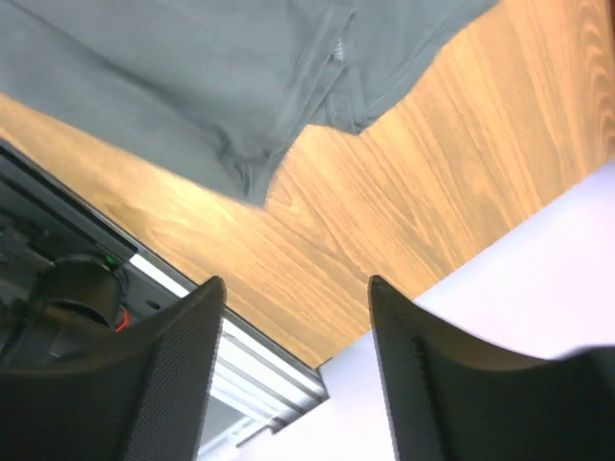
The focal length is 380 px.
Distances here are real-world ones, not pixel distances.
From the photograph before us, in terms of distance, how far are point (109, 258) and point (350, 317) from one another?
0.25 meters

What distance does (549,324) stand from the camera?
36.0 cm

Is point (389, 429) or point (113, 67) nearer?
point (113, 67)

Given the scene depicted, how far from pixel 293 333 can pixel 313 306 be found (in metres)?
0.04

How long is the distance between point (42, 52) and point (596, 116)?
0.47 meters

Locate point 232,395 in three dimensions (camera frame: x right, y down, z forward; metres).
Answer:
(-0.092, 0.192, 0.442)

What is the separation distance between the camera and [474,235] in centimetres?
40.8

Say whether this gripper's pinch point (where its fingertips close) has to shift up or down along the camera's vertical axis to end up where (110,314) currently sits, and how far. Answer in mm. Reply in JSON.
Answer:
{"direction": "down", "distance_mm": 41}

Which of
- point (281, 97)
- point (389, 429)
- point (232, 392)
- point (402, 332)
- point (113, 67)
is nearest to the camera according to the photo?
point (402, 332)

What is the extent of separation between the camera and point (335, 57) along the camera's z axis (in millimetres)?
279

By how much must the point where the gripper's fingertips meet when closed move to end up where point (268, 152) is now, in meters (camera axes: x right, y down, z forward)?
(-0.027, -0.084, 0.155)

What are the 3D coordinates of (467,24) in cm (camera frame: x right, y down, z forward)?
(12.2, -16.2, 29.0)

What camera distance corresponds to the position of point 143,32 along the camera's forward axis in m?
0.24

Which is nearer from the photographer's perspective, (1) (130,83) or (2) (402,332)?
(2) (402,332)

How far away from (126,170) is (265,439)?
1.259 ft

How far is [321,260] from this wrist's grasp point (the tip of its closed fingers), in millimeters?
227

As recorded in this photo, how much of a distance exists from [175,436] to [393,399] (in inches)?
2.39

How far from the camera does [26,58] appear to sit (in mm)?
234

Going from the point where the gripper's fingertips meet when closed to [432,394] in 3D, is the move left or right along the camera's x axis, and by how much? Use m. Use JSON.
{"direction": "right", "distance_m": 0.030}

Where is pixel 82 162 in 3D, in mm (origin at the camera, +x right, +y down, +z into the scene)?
(-167, -51, 274)

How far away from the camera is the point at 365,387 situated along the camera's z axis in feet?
1.45

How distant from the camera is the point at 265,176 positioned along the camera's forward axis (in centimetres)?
31.4

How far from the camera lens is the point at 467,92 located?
0.32 meters

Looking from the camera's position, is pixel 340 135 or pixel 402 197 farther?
pixel 402 197

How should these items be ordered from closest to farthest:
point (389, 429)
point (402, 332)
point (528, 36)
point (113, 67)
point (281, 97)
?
point (402, 332), point (113, 67), point (281, 97), point (528, 36), point (389, 429)

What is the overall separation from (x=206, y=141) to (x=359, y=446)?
1.151ft

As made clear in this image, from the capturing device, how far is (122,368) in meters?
0.07
